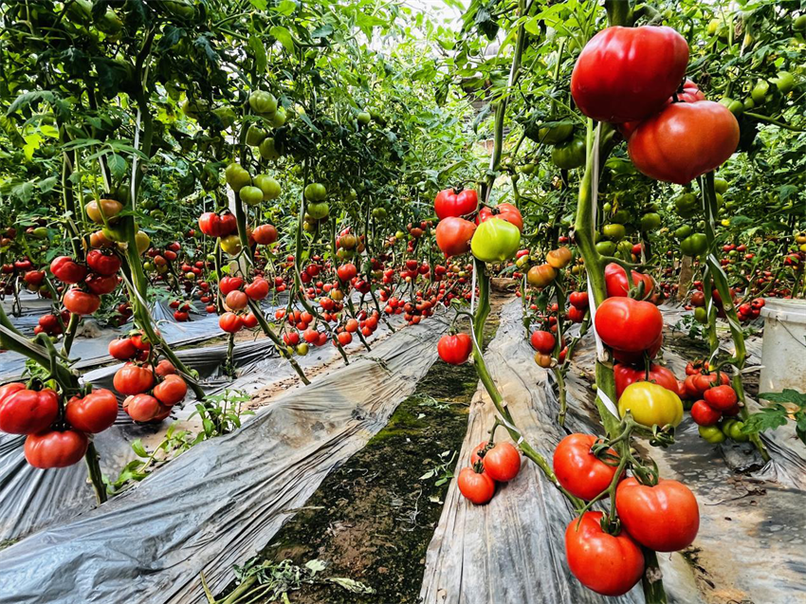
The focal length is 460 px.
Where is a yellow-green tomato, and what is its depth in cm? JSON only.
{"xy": [650, 404], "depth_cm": 46.7}
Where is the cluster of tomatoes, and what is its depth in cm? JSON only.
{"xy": [632, 509], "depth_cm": 44.0}
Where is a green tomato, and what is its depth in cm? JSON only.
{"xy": [495, 240], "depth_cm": 63.8}
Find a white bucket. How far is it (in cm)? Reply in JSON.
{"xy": [783, 345], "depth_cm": 132.7}
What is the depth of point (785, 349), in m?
1.322
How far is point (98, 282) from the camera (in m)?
0.852
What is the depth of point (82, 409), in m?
0.747
